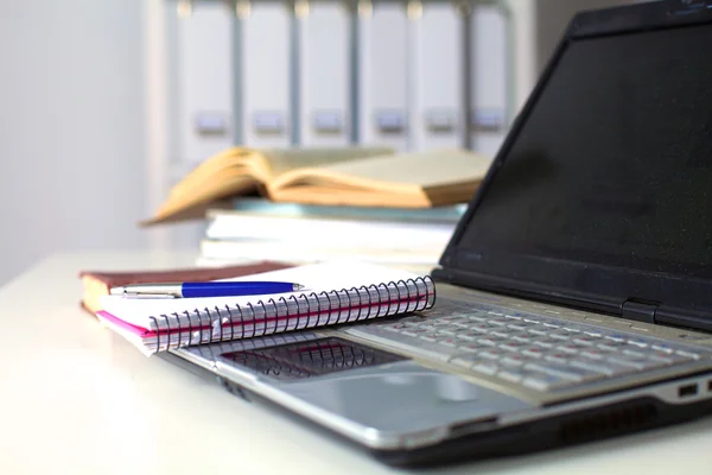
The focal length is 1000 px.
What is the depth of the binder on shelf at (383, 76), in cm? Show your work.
Endpoints: (383, 3), (383, 145)
Physical size ≈ 30.1 cm
Size in the image = 145 - 3 = 142 px
Distance = focal length · physical size / size in the image = 1000 · 30.1 / 142 = 212.0 cm
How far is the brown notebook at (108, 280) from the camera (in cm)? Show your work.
Endpoints: (77, 276), (294, 265)
Physical size ≈ 15.5 cm
Size in the image = √((294 - 77)² + (276 - 265)²) = 217 px
Distance = focal length · physical size / size in the image = 1000 · 15.5 / 217 = 71.4 cm
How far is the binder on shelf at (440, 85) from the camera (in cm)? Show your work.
Endpoints: (436, 3), (438, 149)
Physical size ≈ 31.2 cm
Size in the image = √((438 - 436)² + (149 - 3)²) = 146 px
Distance = focal length · physical size / size in the image = 1000 · 31.2 / 146 = 213.7 cm
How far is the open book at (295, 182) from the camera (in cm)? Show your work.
Endpoints: (171, 189), (488, 167)
Physical size ≈ 33.0 cm
Size in the image = √((488 - 171)² + (189 - 167)²) = 318 px
Distance = focal length · physical size / size in the image = 1000 · 33.0 / 318 = 103.8 cm
